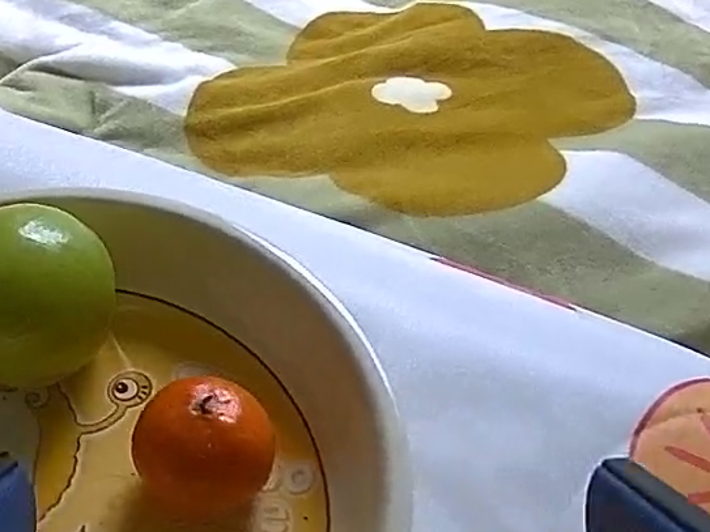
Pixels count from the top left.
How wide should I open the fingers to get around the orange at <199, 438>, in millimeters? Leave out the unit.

36

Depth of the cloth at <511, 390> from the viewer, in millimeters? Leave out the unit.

285

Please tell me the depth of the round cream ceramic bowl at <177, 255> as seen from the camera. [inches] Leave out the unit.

11.4

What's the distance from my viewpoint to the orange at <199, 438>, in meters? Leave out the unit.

0.235

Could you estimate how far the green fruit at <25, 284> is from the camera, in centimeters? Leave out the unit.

25.2

